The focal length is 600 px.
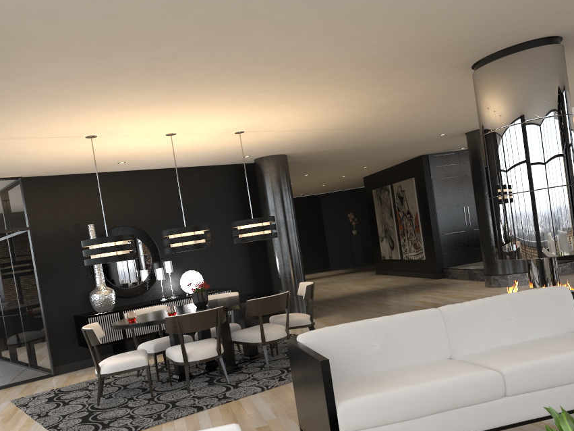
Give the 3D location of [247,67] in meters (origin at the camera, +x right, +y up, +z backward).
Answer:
(-0.31, 1.13, -4.68)

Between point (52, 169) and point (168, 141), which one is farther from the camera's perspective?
point (52, 169)

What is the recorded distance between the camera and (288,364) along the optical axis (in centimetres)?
644

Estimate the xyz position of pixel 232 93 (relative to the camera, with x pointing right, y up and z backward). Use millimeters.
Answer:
(-487, 1077, -5403)

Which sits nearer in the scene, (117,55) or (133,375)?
(117,55)

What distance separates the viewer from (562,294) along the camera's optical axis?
4032 millimetres

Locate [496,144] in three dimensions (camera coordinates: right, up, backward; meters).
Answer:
(1.89, 0.63, -5.48)

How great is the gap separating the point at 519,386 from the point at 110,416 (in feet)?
12.1

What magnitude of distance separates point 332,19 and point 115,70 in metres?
1.55

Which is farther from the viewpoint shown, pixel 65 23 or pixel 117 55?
pixel 117 55

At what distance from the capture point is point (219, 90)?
5223 millimetres

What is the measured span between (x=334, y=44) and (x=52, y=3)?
6.80ft

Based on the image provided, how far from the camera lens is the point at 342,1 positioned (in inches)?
144

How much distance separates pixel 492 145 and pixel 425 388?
10.1 feet

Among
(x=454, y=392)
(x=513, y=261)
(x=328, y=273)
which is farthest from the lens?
(x=328, y=273)

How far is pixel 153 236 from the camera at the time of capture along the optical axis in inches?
356

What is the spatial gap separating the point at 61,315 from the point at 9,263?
974 mm

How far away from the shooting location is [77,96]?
4.76m

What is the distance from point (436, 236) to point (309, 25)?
384 inches

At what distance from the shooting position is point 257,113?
20.9 ft

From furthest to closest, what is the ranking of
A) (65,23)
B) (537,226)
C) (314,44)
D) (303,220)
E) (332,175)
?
(303,220), (332,175), (537,226), (314,44), (65,23)

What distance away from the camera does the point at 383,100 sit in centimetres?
672

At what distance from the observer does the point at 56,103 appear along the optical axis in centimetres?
484
